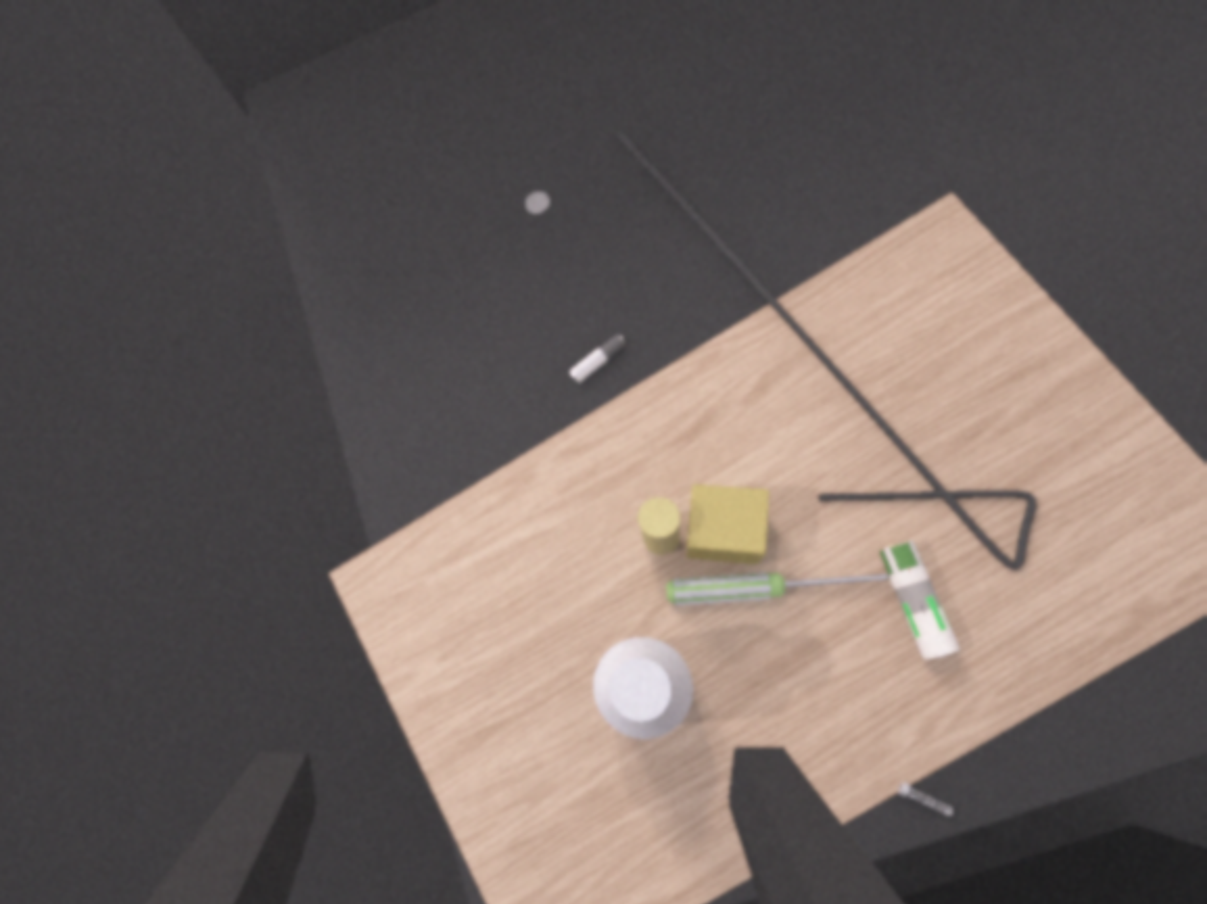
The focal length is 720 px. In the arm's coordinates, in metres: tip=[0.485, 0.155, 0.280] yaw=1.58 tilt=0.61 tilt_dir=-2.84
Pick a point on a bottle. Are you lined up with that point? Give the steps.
Bottle: at (644, 687)
Spot straight below the gripper: (628, 700)
Offset right in the image ≈ 0.008 m
Offset up in the image ≈ 0.006 m
Image right, in the arm's axes = (cos(yaw), sin(yaw)) = (cos(1.58), sin(1.58)) = (-0.009, 1.000)
Image up, in the arm's axes = (-sin(yaw), cos(yaw)) = (-1.000, -0.009)
Move = offset right × image right + offset up × image up = 0.008 × (-0.009, 1.000) + 0.006 × (-1.000, -0.009) = (-0.006, 0.008) m
New position = tip + move = (0.485, 0.155) + (-0.006, 0.008) = (0.479, 0.163) m
Length of the move = √((-0.006)² + 0.008²) = 0.010 m
Lined up (within 0.02 m)? 0.010 < 0.02, so yes
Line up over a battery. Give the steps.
Battery: at (919, 600)
Spot straight below the gripper: (628, 700)
Offset right in the image ≈ 0.172 m
Offset up in the image ≈ 0.054 m
Image right, in the arm's axes = (cos(yaw), sin(yaw)) = (cos(1.58), sin(1.58)) = (-0.009, 1.000)
Image up, in the arm's axes = (-sin(yaw), cos(yaw)) = (-1.000, -0.009)
Move = offset right × image right + offset up × image up = 0.172 × (-0.009, 1.000) + 0.054 × (-1.000, -0.009) = (-0.056, 0.172) m
New position = tip + move = (0.485, 0.155) + (-0.056, 0.172) = (0.429, 0.327) m
Length of the move = √((-0.056)² + 0.172²) = 0.181 m
Lined up already (within 0.02 m)? 0.181 ≥ 0.02, so no
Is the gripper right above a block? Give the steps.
Block: at (727, 525)
Spot straight below the gripper: (628, 700)
Offset right in the image ≈ 0.060 m
Offset up in the image ≈ 0.100 m
Image right, in the arm's axes = (cos(yaw), sin(yaw)) = (cos(1.58), sin(1.58)) = (-0.009, 1.000)
Image up, in the arm's axes = (-sin(yaw), cos(yaw)) = (-1.000, -0.009)
Move = offset right × image right + offset up × image up = 0.060 × (-0.009, 1.000) + 0.100 × (-1.000, -0.009) = (-0.101, 0.059) m
New position = tip + move = (0.485, 0.155) + (-0.101, 0.059) = (0.384, 0.214) m
Length of the move = √((-0.101)² + 0.059²) = 0.117 m
Lined up (within 0.02 m)? 0.117 ≥ 0.02, so no
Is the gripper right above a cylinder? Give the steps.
Cylinder: at (660, 525)
Spot straight below the gripper: (628, 700)
Offset right in the image ≈ 0.020 m
Offset up in the image ≈ 0.099 m
Image right, in the arm's axes = (cos(yaw), sin(yaw)) = (cos(1.58), sin(1.58)) = (-0.009, 1.000)
Image up, in the arm's axes = (-sin(yaw), cos(yaw)) = (-1.000, -0.009)
Move = offset right × image right + offset up × image up = 0.020 × (-0.009, 1.000) + 0.099 × (-1.000, -0.009) = (-0.099, 0.019) m
New position = tip + move = (0.485, 0.155) + (-0.099, 0.019) = (0.386, 0.174) m
Length of the move = √((-0.099)² + 0.019²) = 0.101 m
Lined up (within 0.02 m)? 0.101 ≥ 0.02, so no
